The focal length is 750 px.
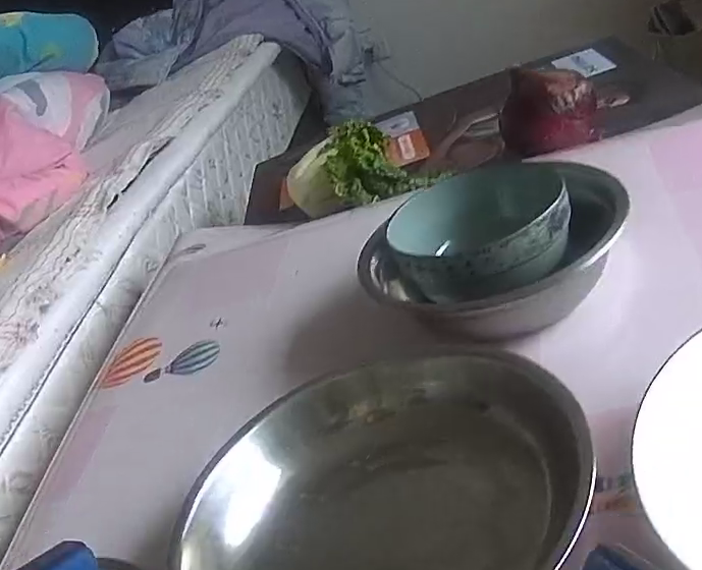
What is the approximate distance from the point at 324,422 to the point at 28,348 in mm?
389

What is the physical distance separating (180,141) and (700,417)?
3.046 ft

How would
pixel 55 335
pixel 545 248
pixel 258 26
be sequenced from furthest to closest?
1. pixel 258 26
2. pixel 55 335
3. pixel 545 248

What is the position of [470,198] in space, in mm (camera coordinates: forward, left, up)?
(507, -79, 58)

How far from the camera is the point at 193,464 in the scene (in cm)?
44.9

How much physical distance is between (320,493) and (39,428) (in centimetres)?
39.7

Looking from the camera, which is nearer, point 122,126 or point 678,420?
point 678,420

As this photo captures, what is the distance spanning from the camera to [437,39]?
1.96 m

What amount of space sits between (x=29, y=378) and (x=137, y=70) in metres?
1.01

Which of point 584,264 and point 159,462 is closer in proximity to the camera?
point 584,264

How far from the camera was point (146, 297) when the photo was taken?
70.7 centimetres

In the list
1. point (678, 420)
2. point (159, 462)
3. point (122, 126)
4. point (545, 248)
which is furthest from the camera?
point (122, 126)

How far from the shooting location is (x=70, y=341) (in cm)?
75.1

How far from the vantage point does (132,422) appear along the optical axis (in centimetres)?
51.7

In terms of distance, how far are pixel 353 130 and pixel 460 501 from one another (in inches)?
20.05

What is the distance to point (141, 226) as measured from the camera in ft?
3.12

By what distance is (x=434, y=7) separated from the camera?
6.291 ft

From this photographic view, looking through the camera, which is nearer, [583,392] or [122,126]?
[583,392]

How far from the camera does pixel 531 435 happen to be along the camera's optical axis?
333mm

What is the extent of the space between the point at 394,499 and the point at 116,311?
57.2cm

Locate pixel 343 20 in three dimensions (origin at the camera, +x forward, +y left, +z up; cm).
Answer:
(167.7, 1.4, 60.6)

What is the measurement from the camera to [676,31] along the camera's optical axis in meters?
1.66

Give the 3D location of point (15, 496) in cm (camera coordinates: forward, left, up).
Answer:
(60.7, 29.5, -18.0)
